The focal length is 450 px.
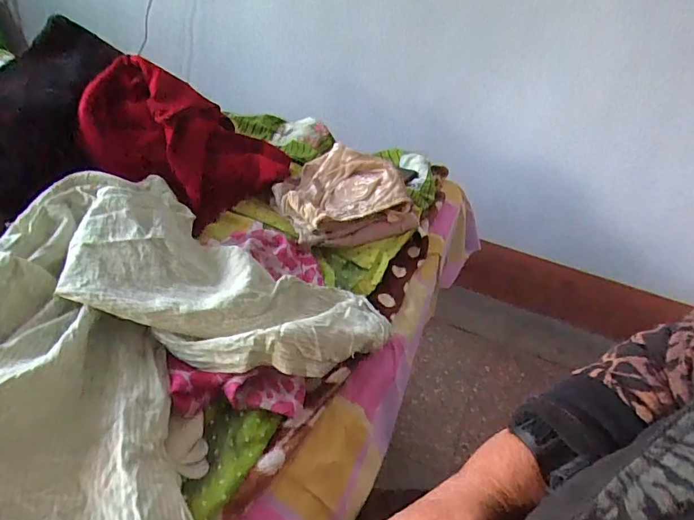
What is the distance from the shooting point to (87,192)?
53.8 centimetres

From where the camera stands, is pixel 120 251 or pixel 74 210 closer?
pixel 120 251

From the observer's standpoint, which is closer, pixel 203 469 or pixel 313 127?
pixel 203 469

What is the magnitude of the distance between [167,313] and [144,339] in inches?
1.39

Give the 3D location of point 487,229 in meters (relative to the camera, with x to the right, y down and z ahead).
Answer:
(0.418, -0.092, 1.351)

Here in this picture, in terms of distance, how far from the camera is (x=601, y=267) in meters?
1.440

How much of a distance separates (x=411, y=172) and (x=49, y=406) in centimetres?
67.5

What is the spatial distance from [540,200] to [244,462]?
117.7 cm

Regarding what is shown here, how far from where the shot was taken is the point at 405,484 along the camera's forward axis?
3.156 feet

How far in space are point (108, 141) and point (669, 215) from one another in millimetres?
1445

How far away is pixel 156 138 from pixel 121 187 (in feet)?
0.659

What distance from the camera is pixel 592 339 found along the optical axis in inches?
53.92

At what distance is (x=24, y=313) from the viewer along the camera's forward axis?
1.412 ft

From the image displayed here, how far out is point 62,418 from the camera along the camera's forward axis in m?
0.363

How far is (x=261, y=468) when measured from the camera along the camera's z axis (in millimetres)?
390

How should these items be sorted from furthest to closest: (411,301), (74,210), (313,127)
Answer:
(313,127)
(411,301)
(74,210)

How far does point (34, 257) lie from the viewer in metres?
0.459

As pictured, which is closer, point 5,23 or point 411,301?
point 411,301

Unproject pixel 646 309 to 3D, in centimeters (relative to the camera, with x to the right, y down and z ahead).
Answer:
(94.5, 15.7, 142.6)

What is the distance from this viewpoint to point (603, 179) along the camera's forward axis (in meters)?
1.249

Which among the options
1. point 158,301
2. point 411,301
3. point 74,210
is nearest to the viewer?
point 158,301

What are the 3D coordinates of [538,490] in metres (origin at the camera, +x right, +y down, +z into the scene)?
(0.129, 0.156, 0.305)

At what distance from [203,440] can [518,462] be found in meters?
0.267
